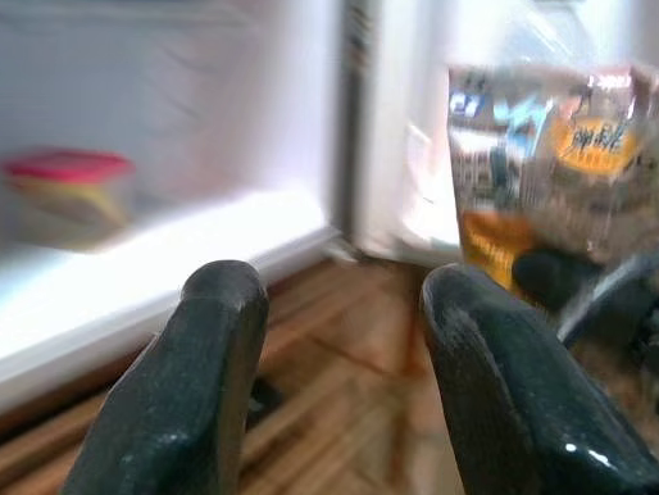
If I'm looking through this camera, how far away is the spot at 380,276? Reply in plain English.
The z-distance from the camera to the spot at 380,276 is 46.7 centimetres.
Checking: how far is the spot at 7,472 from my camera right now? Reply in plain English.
Seen from the camera, the spot at 7,472 lies at a depth of 26.8 centimetres.
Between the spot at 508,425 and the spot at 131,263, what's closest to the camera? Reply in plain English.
Of the spot at 508,425 and the spot at 131,263, the shallower in depth is the spot at 508,425.
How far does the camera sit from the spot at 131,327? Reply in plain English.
The range from the camera to the spot at 131,327 is 34.1 centimetres.
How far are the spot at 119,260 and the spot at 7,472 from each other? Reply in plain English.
The spot at 7,472 lies at a distance from the spot at 119,260 of about 16.6 centimetres.
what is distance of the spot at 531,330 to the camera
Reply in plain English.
The distance between the camera and the spot at 531,330 comes out to 7.2 centimetres.
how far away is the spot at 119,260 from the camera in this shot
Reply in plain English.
The spot at 119,260 has a depth from the camera of 39.6 centimetres.
